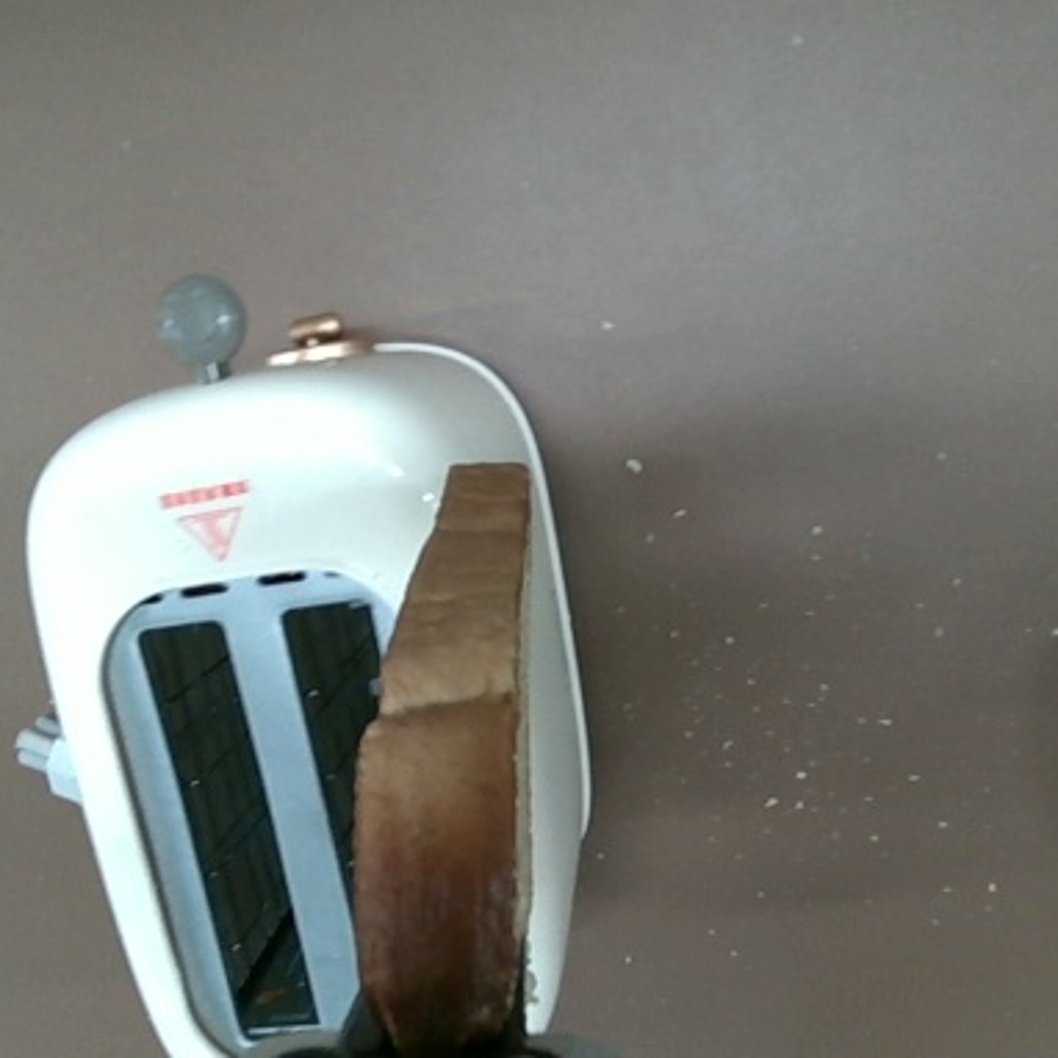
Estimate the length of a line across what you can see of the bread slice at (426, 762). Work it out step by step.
Real span ≈ 2.0 cm
Edge pixels: (359, 762), (525, 763)
Span in the image = √((525 − 359)² + (763 − 762)²) = 166 px
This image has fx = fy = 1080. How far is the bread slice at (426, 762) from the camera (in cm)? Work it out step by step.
Depth = focal length × real span ÷ span in the image = 1080 × 2.0 ÷ 166 = 13.0 cm
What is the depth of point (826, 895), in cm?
46.2
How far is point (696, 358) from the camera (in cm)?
41.4
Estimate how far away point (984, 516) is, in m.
0.417
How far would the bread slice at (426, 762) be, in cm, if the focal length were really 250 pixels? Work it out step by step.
Depth = focal length × real span ÷ span in the image = 250 × 2.0 ÷ 166 = 3.0 cm
